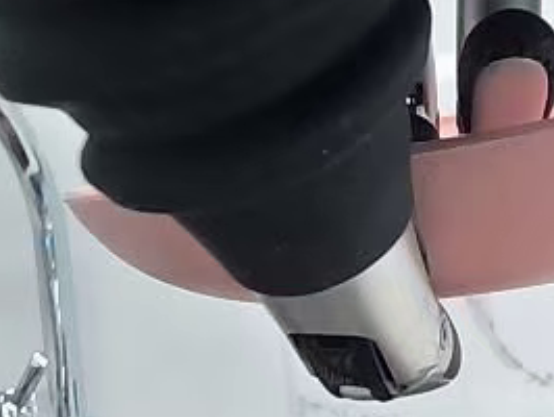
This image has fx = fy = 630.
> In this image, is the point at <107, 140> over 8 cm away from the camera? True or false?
false
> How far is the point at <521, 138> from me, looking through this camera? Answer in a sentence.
The point at <521, 138> appears at a camera distance of 9 cm.
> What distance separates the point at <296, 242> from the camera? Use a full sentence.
The distance between the camera and the point at <296, 242> comes out to 7 cm.
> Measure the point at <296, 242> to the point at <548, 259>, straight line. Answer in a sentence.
distance from the point at <296, 242> to the point at <548, 259> is roughly 5 cm
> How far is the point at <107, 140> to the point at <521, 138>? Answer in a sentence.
Measured in 3D, the distance from the point at <107, 140> to the point at <521, 138> is 6 cm.
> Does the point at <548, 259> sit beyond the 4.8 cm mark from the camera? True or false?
true
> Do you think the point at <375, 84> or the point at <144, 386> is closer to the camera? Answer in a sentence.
Comparing the point at <375, 84> and the point at <144, 386>, the smaller distance from the camera belongs to the point at <375, 84>.
